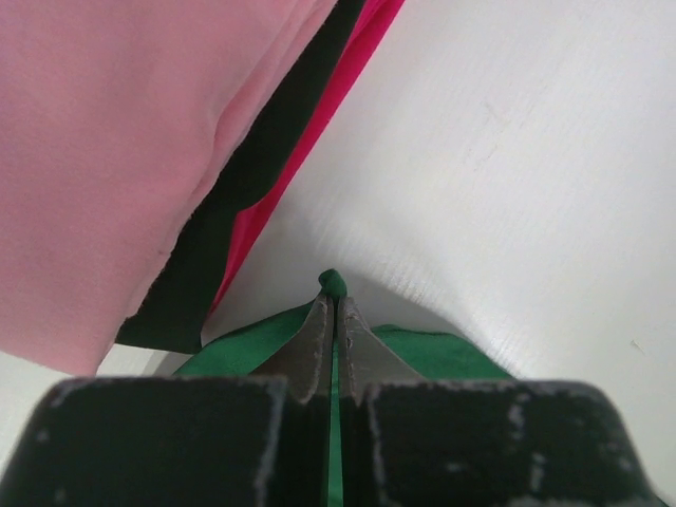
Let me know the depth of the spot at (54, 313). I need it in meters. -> 0.110 meters
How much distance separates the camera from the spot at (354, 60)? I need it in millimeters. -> 159 millimeters
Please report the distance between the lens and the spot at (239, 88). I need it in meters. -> 0.110 meters
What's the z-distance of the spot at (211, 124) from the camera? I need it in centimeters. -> 11.0 centimeters
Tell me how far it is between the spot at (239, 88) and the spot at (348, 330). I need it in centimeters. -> 7.1 centimeters
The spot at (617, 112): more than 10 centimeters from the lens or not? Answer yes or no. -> yes
